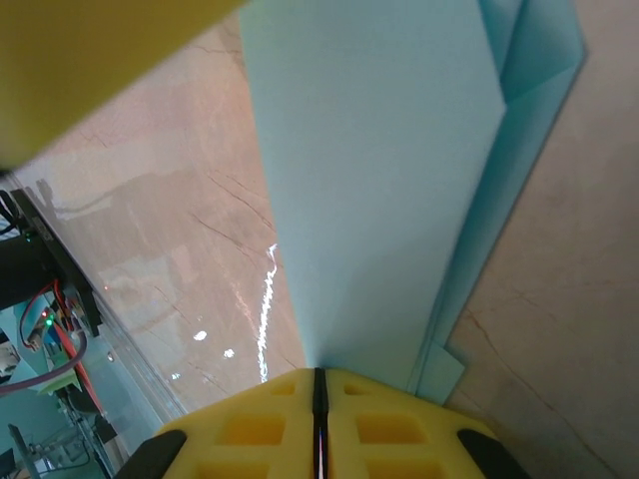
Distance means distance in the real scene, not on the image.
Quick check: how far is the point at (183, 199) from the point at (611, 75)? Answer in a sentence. The straight-line distance between the point at (183, 199) and the point at (611, 75) is 11.1 centimeters.
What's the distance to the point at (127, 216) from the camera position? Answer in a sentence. Relative to the camera, the point at (127, 216) sits at a depth of 17.5 centimeters.
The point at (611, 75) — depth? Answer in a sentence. The range from the camera to the point at (611, 75) is 3.9 centimeters.
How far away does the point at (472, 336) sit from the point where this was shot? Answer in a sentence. The z-distance from the camera to the point at (472, 336) is 6.3 centimeters.
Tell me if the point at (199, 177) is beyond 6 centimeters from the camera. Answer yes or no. yes
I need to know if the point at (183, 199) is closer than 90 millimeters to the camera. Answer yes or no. no
